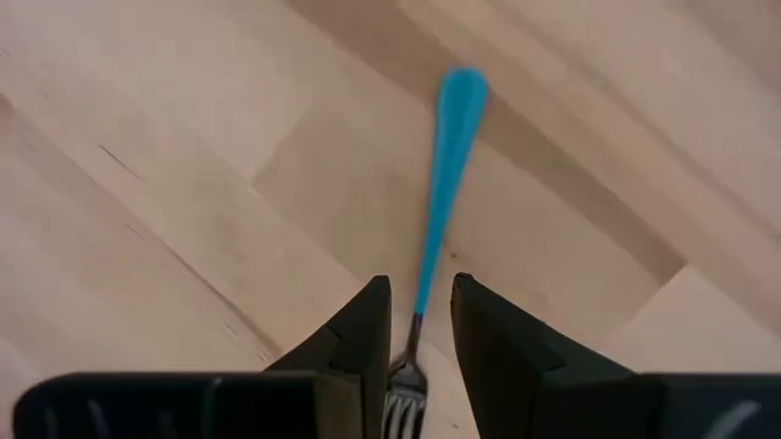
To get the tool pointing straight at the slim blue-handled utensil, which way do I go and by how much (meters)? 0.018 right; 0.050 up
If the gripper moves 0.037m in the direction it points, is it still short of the slim blue-handled utensil, or not? (yes/no) yes
